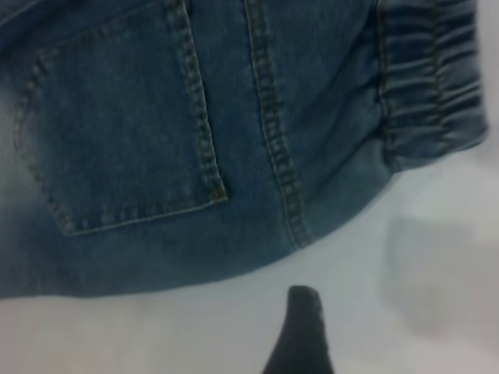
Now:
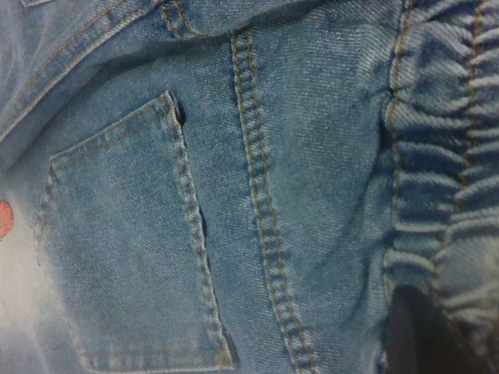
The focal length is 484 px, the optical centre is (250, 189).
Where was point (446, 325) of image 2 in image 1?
on the gripper
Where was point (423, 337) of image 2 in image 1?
on the gripper
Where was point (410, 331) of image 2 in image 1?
on the gripper
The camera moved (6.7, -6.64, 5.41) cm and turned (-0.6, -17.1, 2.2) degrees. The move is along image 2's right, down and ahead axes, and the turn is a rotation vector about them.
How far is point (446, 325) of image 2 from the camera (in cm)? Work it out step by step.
Match in image 1: it moves with the camera, so can't triangulate
Depth by eye ~ 10.3 cm
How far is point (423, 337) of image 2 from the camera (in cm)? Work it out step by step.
Match in image 1: it moves with the camera, so can't triangulate
Depth by eye ~ 9.8 cm
